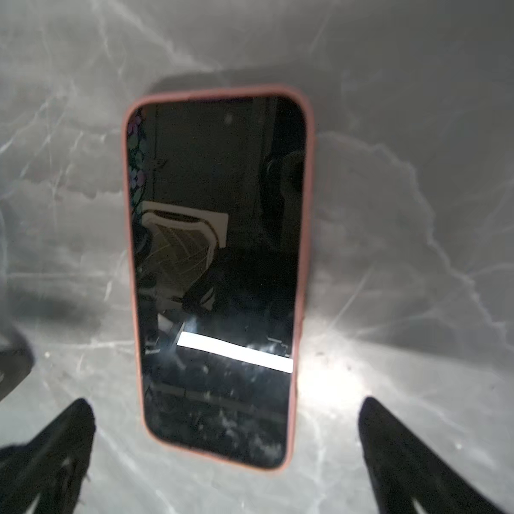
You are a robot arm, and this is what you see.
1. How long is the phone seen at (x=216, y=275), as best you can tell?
Somewhere around 15.5 centimeters.
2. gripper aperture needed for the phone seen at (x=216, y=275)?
Approximately 7.7 centimeters.
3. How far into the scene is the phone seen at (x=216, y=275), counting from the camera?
Its depth is about 12.0 centimeters.
